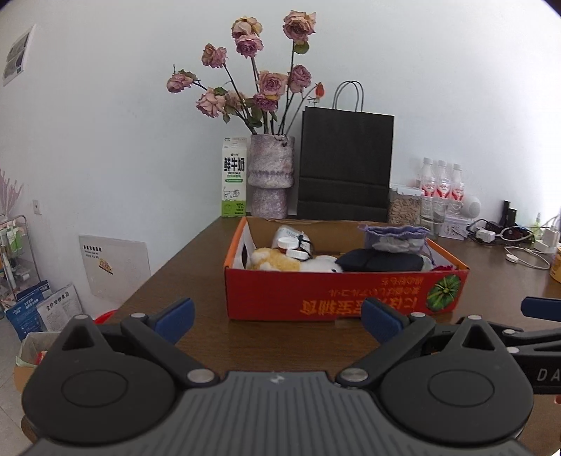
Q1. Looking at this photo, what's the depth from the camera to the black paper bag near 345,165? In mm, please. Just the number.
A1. 688

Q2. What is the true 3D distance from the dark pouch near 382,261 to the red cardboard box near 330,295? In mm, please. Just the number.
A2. 112

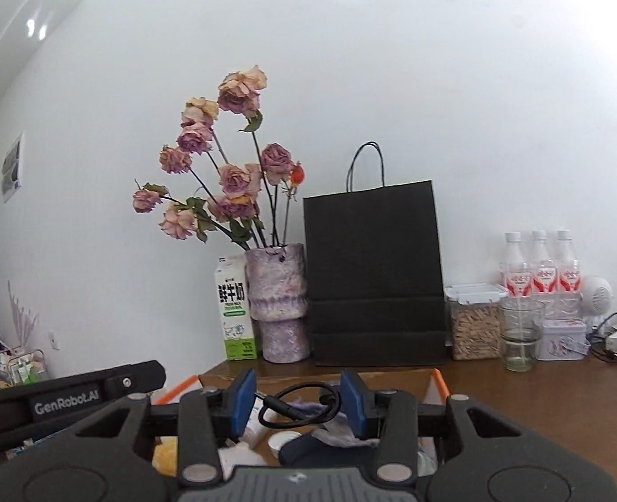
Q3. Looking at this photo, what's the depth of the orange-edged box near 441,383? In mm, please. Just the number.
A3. 314

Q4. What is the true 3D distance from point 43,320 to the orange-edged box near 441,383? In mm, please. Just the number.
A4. 1745

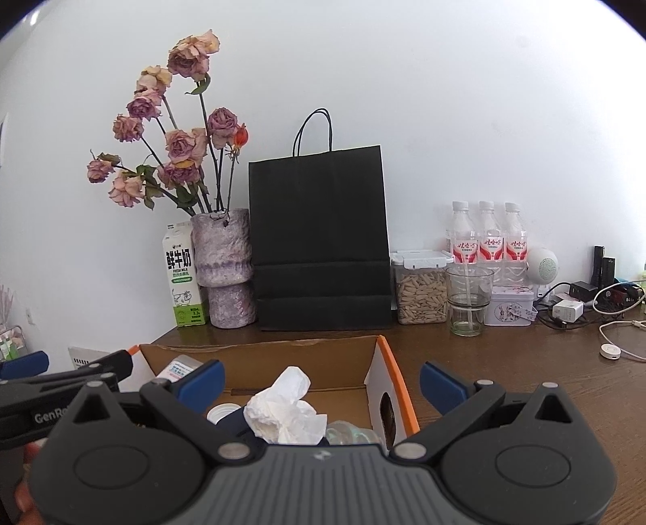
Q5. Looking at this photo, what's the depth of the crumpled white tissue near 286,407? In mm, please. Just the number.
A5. 198

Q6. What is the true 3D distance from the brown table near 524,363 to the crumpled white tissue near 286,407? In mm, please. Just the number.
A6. 356

